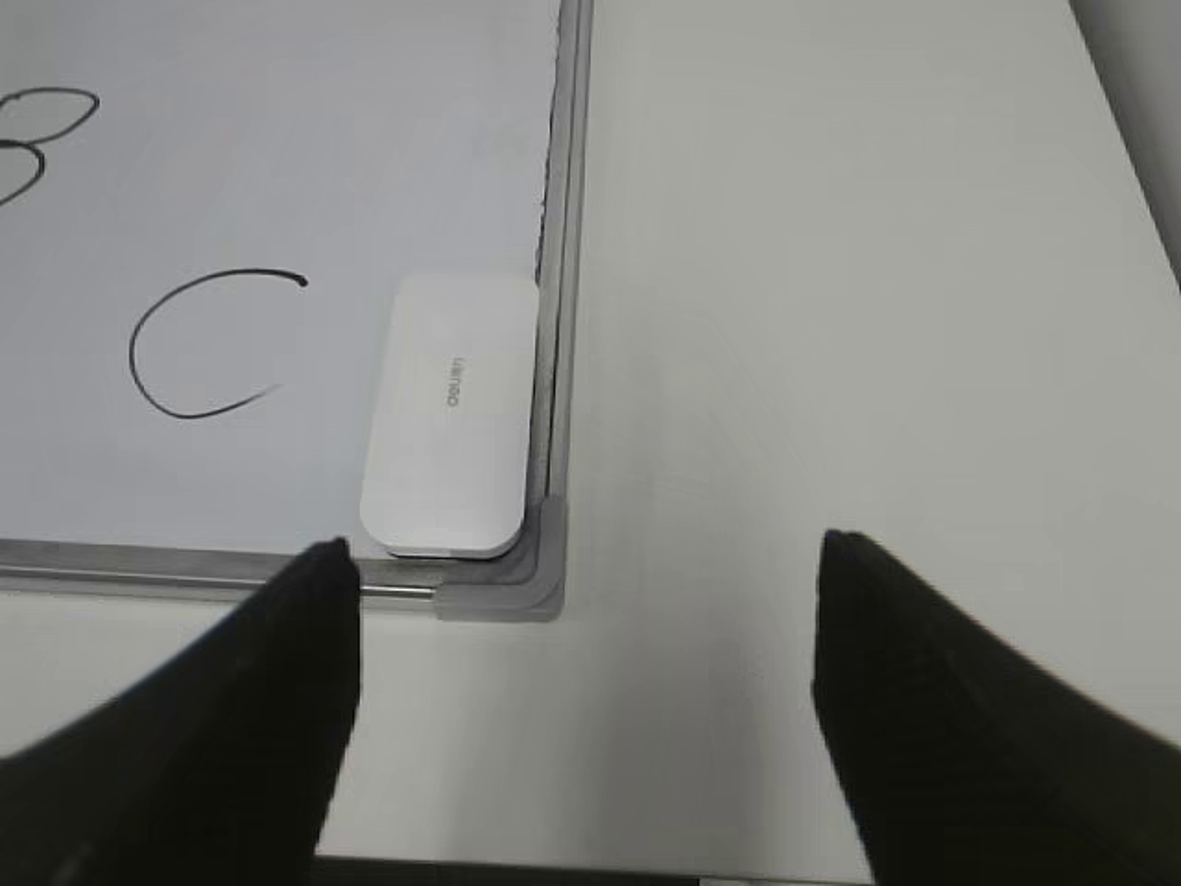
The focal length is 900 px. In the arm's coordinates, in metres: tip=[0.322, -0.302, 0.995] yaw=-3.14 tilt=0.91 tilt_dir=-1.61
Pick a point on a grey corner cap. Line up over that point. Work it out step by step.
Grey corner cap: pixel (508, 593)
Where the gripper would land: (537, 775)
Error right in the image ≈ -0.012 m
Error up in the image ≈ 0.061 m
Image right, in the arm's axes = (cos(yaw), sin(yaw)) = (cos(-3.14), sin(-3.14)) = (-1.000, -0.002)
Image up, in the arm's axes = (-sin(yaw), cos(yaw)) = (0.002, -1.000)
Move = error right · image right + error up · image up = -0.012 · (-1.000, -0.002) + 0.061 · (0.002, -1.000) = (0.012, -0.061) m
New position = tip + move = (0.322, -0.302) + (0.012, -0.061) = (0.334, -0.363) m
Length of the move = √(0.012² + (-0.061)²) = 0.062 m
Lined up before the move (within 0.02 m)? 0.062 ≥ 0.02, so no
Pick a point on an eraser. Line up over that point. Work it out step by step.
Eraser: pixel (451, 412)
Where the gripper would land: (537, 775)
Error right in the image ≈ -0.036 m
Error up in the image ≈ 0.130 m
Image right, in the arm's axes = (cos(yaw), sin(yaw)) = (cos(-3.14), sin(-3.14)) = (-1.000, -0.002)
Image up, in the arm's axes = (-sin(yaw), cos(yaw)) = (0.002, -1.000)
Move = error right · image right + error up · image up = -0.036 · (-1.000, -0.002) + 0.130 · (0.002, -1.000) = (0.036, -0.130) m
New position = tip + move = (0.322, -0.302) + (0.036, -0.130) = (0.358, -0.432) m
Length of the move = √(0.036² + (-0.130)²) = 0.135 m
Lined up before the move (within 0.02 m)? 0.135 ≥ 0.02, so no
